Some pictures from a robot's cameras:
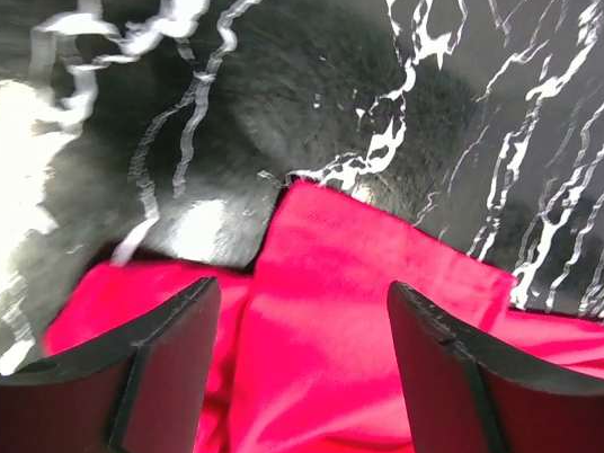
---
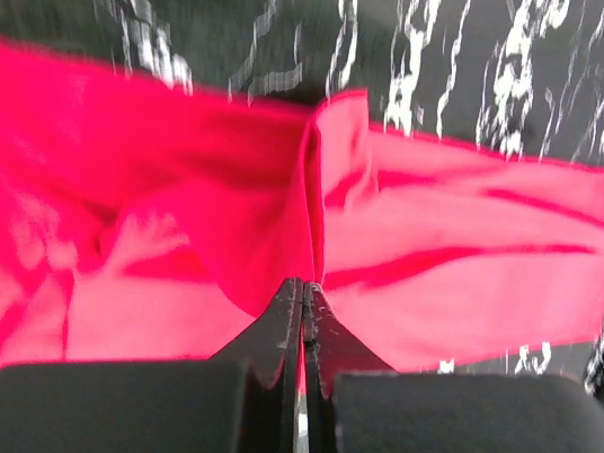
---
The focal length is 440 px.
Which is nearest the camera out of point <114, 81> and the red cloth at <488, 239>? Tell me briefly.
It's point <114, 81>.
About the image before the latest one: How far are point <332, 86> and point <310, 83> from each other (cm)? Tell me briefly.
Looks like 1.1cm.
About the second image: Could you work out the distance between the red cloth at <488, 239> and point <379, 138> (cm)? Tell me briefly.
About 15.7cm apart.
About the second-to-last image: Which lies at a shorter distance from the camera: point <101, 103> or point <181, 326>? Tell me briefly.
It's point <181, 326>.
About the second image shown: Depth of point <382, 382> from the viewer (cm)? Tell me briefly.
About 3.3cm from the camera.
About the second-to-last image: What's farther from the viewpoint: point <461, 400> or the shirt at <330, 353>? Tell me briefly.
the shirt at <330, 353>
